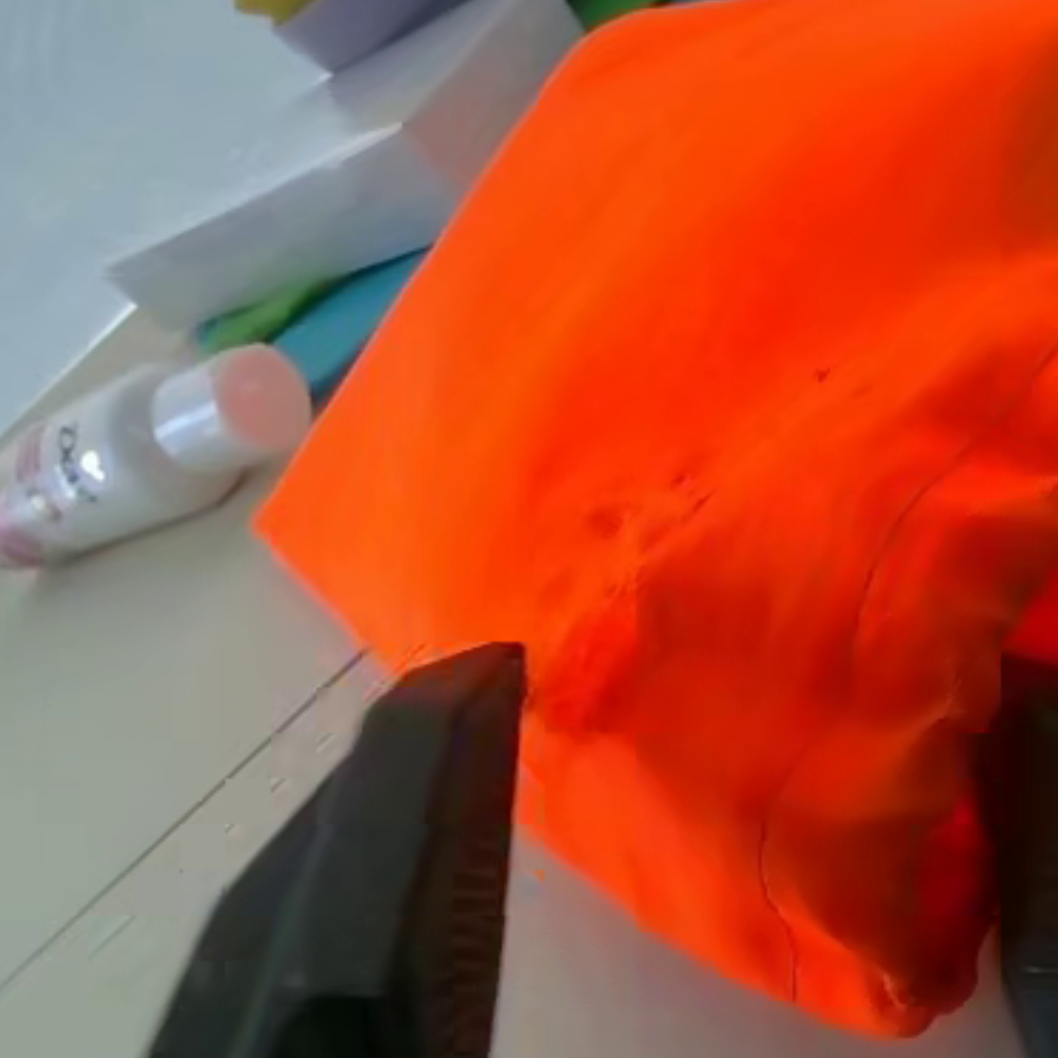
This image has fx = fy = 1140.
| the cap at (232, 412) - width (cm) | 2.6 |
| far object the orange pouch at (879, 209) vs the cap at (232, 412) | cap |
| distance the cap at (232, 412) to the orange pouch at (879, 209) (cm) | 18.9 |
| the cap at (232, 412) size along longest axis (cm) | 3.9 |
